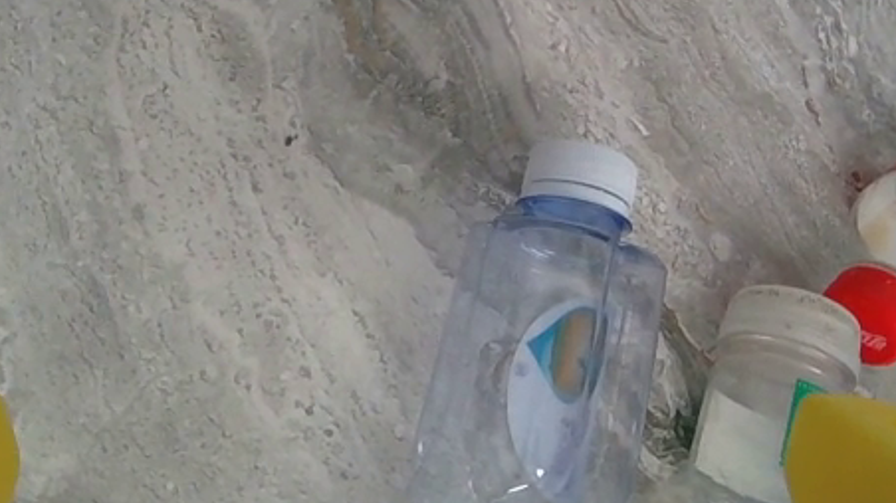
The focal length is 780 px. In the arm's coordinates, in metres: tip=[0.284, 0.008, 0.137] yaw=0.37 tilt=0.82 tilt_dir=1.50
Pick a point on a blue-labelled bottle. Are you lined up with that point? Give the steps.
Blue-labelled bottle: at (530, 426)
Where the gripper would land, going straight down: (201, 400)
Gap right in the picture ≈ 0.092 m
Gap up in the picture ≈ -0.008 m
Picture right, in the arm's axes = (cos(yaw), sin(yaw)) = (cos(0.37), sin(0.37)) = (0.932, 0.362)
Picture up, in the arm's axes = (-sin(yaw), cos(yaw)) = (-0.362, 0.932)
Move = gap right * picture right + gap up * picture up = 0.092 * (0.932, 0.362) + (-0.008) * (-0.362, 0.932) = (0.089, 0.026) m
New position = tip + move = (0.284, 0.008) + (0.089, 0.026) = (0.373, 0.034) m
Distance to move = sqrt(0.089^2 + 0.026^2) = 0.093 m
Lined up (within 0.02 m)? 0.093 >= 0.02, so no
